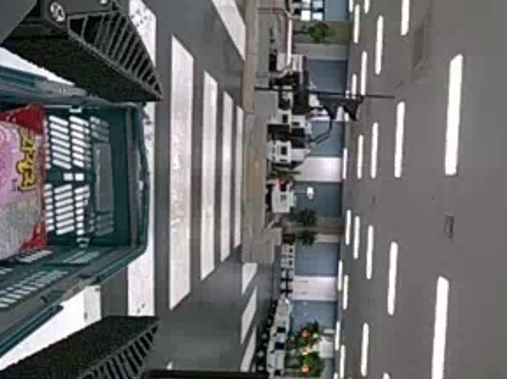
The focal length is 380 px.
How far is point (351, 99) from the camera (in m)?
6.283
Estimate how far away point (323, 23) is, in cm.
1317.3
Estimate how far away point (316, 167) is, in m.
14.098
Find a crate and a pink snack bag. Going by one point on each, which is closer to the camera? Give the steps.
Crate: at (97, 188), depth ≈ 49.7 cm
Pink snack bag: at (14, 127), depth ≈ 40.2 cm
Compare the depths: 40.2 < 49.7
Closer: pink snack bag
